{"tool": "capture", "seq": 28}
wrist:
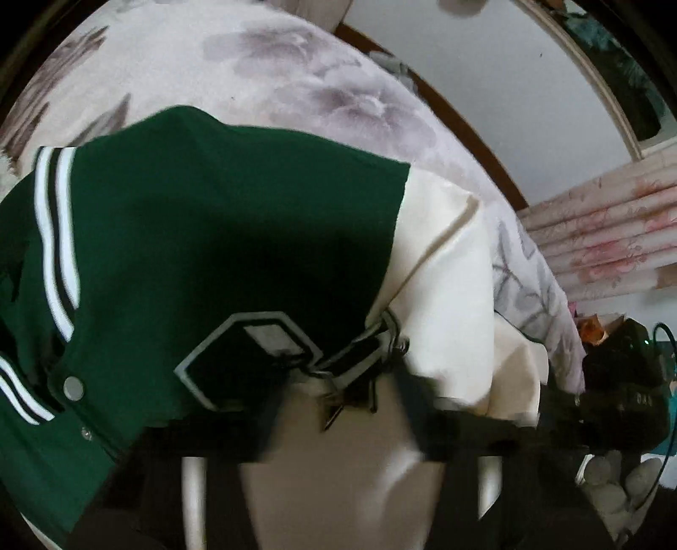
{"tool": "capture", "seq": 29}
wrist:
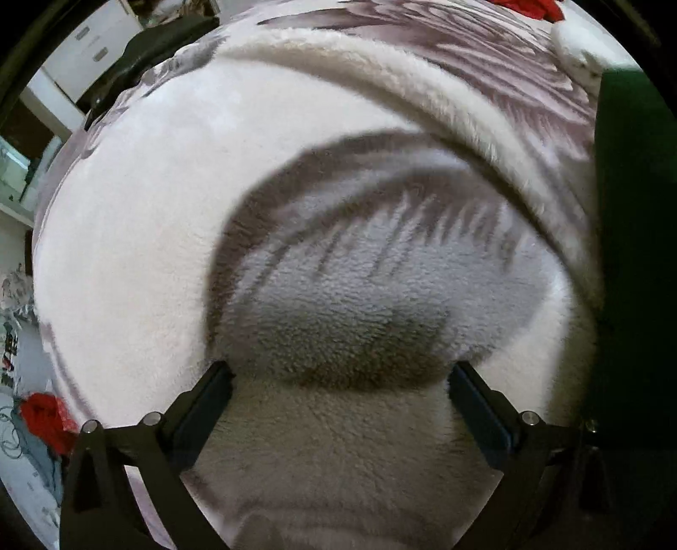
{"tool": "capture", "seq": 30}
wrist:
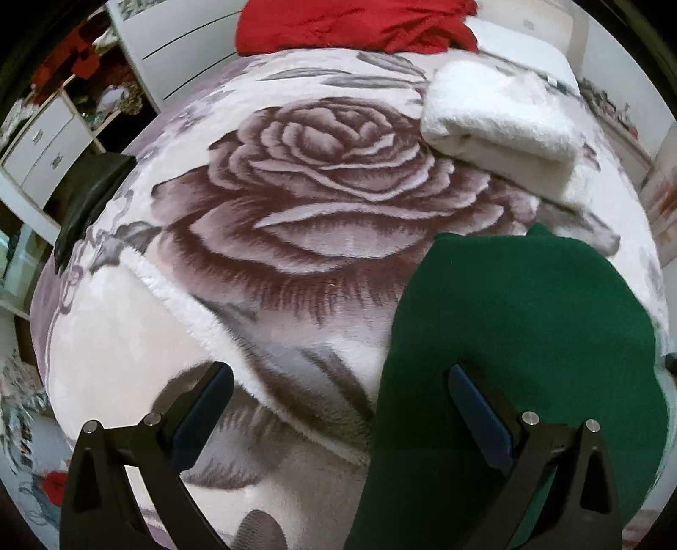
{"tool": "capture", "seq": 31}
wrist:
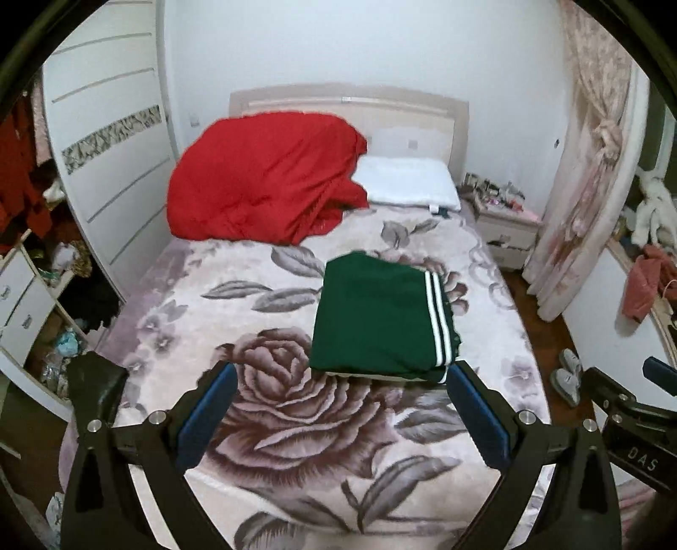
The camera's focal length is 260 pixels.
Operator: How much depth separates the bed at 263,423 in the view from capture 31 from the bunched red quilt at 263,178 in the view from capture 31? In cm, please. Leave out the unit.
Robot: 42.8
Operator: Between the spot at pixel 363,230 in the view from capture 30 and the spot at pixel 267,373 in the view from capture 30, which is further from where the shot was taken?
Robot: spot at pixel 363,230 in the view from capture 30
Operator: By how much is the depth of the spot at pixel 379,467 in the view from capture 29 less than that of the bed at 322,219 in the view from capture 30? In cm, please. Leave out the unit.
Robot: 18.5
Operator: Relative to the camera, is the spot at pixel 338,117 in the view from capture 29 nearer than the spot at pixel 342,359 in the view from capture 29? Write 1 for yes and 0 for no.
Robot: 0
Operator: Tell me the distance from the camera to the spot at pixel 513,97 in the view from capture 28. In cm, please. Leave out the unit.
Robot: 51.8
